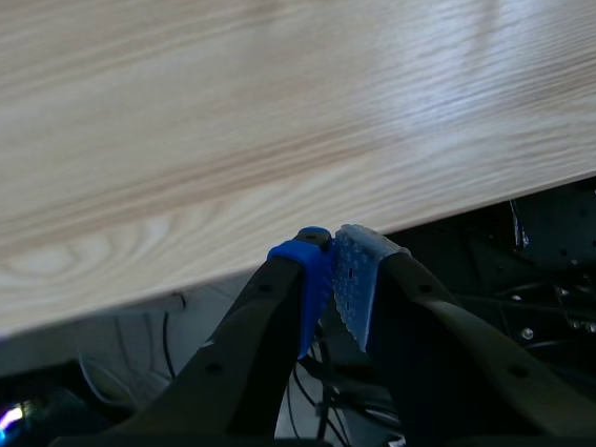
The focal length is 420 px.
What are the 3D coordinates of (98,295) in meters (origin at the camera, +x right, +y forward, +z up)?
(-0.097, 0.199, -0.035)

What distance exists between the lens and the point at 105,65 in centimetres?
22.2

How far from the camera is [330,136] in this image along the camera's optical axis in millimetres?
199

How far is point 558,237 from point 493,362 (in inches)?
15.00

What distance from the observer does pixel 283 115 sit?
0.204 meters

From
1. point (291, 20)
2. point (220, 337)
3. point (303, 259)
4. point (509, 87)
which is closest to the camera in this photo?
point (220, 337)

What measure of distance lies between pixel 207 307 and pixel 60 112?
76.9cm

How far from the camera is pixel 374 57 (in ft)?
0.666

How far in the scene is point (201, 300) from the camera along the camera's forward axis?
0.947 meters

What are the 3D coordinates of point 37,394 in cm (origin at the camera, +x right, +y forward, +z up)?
(-54.2, 85.2, -35.7)

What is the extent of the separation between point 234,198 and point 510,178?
0.417 ft

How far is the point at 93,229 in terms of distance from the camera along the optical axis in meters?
0.206

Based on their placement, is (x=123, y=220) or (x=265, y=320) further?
(x=123, y=220)

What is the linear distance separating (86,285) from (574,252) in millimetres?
399

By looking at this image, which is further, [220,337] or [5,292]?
[5,292]

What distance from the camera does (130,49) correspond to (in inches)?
8.71

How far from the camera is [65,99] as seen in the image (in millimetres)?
221

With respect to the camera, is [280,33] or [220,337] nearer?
[220,337]

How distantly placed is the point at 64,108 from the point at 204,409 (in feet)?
0.705

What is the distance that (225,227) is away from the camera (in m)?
0.197

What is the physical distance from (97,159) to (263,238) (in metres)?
0.097

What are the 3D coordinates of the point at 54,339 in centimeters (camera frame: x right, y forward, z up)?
(-58.1, 97.8, -27.6)

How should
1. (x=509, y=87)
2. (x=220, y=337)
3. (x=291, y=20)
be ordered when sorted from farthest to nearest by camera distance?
1. (x=291, y=20)
2. (x=509, y=87)
3. (x=220, y=337)
